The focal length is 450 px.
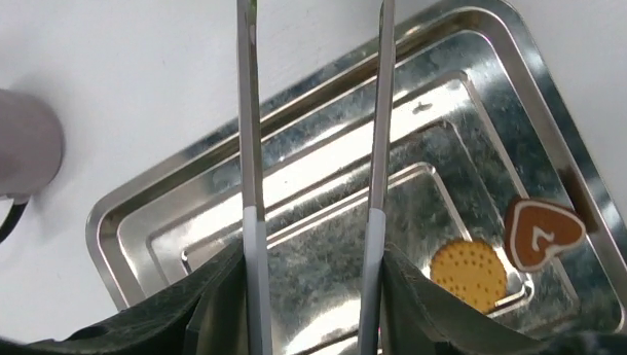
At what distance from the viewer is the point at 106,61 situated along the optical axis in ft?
1.145

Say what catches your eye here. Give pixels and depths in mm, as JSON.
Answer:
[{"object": "brown heart cookie", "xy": [543, 235], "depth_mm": 266}, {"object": "round orange biscuit", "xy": [469, 274], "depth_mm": 277}]

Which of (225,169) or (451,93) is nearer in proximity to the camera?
(451,93)

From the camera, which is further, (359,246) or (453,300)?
(359,246)

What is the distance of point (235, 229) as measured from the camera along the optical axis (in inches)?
12.96

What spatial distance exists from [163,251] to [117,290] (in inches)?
1.92

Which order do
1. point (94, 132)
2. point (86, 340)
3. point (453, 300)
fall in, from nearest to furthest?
1. point (86, 340)
2. point (453, 300)
3. point (94, 132)

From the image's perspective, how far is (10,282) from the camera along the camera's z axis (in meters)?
0.388

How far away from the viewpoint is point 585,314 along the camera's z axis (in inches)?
10.66

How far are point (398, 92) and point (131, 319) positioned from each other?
242 mm

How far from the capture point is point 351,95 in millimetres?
300

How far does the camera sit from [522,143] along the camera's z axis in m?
0.274

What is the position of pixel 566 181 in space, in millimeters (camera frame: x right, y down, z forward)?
(157, 3, 267)

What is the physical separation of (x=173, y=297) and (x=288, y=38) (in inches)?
9.78

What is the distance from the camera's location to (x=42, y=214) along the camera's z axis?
1.228 feet

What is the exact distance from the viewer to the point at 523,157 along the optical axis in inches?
10.79

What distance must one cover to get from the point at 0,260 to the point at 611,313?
473 millimetres

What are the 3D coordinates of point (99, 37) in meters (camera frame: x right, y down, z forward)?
(-0.163, -0.106, 0.349)
